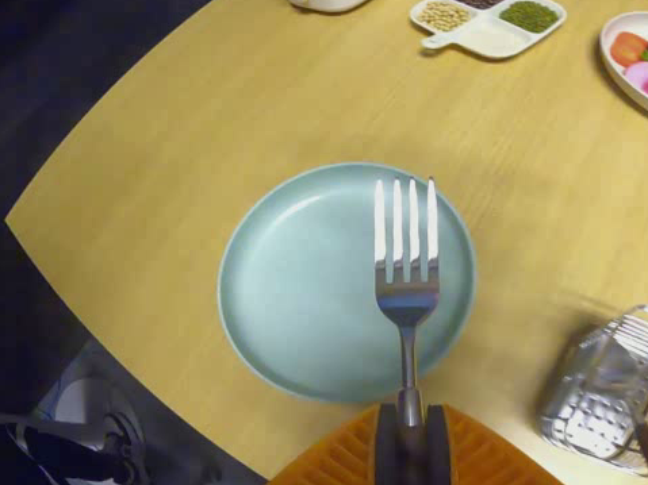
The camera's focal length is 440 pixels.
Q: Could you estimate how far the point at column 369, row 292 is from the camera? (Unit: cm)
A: approx. 33.9 cm
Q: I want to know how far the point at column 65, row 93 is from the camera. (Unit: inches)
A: approx. 34.1 in
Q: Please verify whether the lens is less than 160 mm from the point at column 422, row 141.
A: nope
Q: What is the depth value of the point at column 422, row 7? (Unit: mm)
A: approx. 468 mm
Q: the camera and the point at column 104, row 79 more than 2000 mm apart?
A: nope
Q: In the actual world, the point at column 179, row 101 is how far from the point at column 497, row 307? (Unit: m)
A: approx. 0.471 m
